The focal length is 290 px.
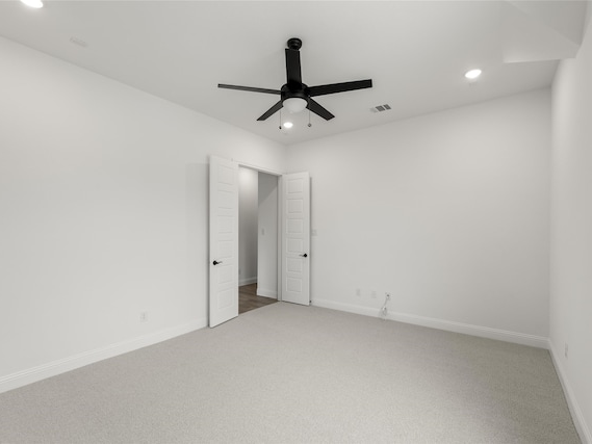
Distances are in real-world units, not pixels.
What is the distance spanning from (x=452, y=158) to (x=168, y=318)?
427 cm

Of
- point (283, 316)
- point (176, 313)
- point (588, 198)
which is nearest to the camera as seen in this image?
point (588, 198)

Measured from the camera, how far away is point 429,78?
308cm

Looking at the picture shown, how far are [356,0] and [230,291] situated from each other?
3.72 meters

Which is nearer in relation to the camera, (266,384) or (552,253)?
(266,384)

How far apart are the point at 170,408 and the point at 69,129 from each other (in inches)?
107

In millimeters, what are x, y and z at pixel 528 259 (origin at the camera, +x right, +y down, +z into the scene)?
(2729, 442, 3383)

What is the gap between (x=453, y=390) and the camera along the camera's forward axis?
241 cm

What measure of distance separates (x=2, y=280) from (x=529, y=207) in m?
5.35

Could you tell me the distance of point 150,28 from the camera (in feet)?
7.56

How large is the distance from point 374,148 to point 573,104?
2504mm

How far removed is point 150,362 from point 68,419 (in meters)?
0.90

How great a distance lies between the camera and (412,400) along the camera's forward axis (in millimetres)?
2266

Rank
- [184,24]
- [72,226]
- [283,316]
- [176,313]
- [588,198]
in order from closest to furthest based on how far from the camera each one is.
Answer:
[588,198], [184,24], [72,226], [176,313], [283,316]

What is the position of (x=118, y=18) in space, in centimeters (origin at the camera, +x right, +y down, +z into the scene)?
(-137, -157, 219)

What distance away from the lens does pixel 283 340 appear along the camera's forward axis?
347cm

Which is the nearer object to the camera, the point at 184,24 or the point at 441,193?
the point at 184,24

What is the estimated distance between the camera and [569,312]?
2309mm

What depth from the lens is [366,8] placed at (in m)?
2.09

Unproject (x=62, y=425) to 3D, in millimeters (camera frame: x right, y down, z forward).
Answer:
(-1617, 1415, 1964)

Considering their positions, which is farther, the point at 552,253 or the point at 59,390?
the point at 552,253

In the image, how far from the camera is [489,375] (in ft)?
8.74

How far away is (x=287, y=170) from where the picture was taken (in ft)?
18.2
